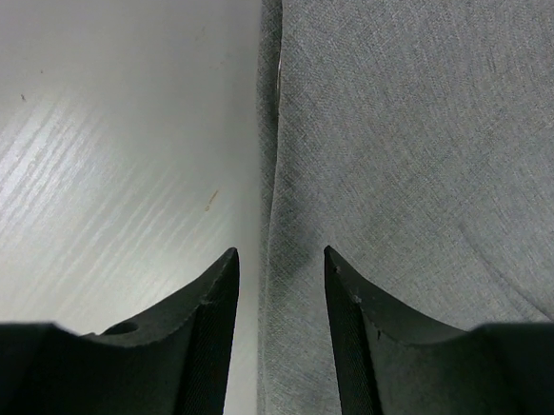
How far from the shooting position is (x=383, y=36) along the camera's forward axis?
0.486 ft

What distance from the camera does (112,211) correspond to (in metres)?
0.165

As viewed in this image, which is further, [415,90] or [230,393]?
[230,393]

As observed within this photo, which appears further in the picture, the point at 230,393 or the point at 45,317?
the point at 230,393

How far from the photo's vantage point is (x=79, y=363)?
40 mm

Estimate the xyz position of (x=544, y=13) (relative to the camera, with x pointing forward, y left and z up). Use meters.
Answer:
(0.178, -0.132, 0.096)

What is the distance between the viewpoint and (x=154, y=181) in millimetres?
165

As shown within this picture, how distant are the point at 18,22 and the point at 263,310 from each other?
158 millimetres

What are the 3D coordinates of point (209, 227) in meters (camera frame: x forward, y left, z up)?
(0.176, 0.031, -0.010)

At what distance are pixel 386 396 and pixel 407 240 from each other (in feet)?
0.469

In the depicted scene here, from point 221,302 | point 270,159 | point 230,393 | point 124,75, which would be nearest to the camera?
point 221,302

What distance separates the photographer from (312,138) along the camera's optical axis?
5.94 inches

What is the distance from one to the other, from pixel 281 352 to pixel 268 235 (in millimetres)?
62

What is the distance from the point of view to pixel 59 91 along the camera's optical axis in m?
0.149

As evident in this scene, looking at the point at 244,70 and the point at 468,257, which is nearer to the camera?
the point at 244,70

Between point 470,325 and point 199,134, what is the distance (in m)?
0.188

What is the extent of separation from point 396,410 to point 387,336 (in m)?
0.012

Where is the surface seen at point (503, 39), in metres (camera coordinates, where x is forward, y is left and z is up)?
(0.178, -0.111, 0.083)

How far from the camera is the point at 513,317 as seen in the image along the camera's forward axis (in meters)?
0.221

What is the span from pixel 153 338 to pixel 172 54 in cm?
12.8

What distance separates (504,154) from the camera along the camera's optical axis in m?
0.197

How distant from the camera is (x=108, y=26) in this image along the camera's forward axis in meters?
0.146

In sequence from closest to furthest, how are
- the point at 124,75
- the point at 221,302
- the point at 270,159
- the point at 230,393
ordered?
the point at 221,302 < the point at 124,75 < the point at 270,159 < the point at 230,393
